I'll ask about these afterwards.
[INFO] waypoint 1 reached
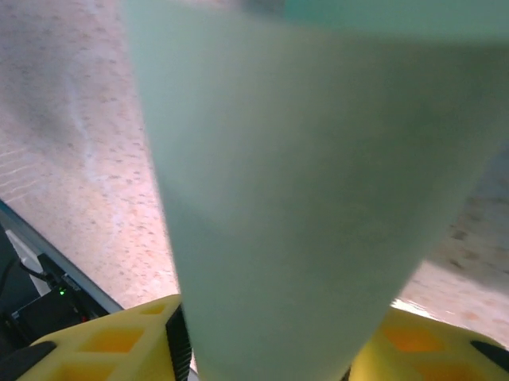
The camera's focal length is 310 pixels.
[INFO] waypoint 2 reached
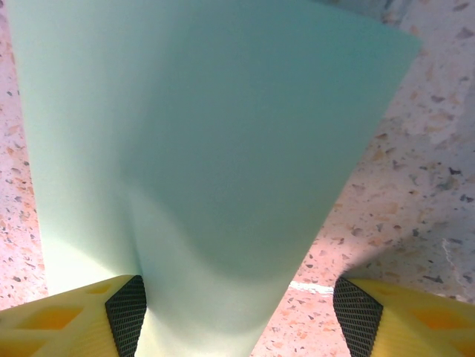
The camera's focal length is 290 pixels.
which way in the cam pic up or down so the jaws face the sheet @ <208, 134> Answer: up
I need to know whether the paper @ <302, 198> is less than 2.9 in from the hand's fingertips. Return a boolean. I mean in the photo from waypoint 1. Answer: true
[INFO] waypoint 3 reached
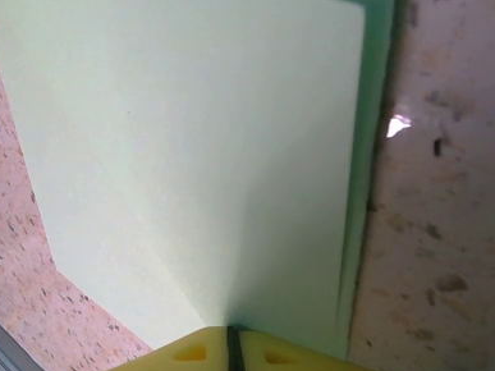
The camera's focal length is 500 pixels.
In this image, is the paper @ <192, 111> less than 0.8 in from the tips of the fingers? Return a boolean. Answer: false
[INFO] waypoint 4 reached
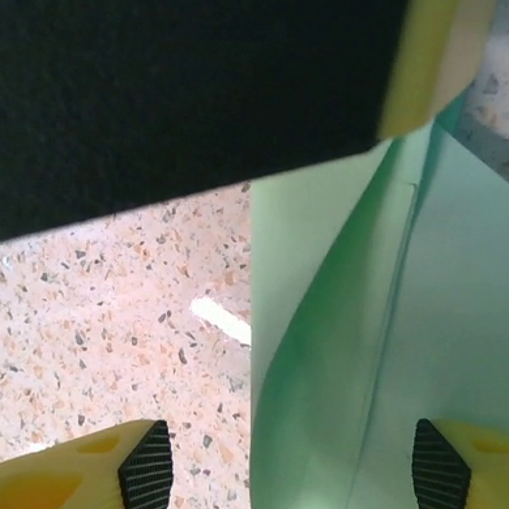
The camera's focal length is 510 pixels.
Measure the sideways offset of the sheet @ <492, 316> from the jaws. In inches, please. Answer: right: 1.5 in
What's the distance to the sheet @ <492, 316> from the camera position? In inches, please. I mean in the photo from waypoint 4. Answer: about 3.9 in
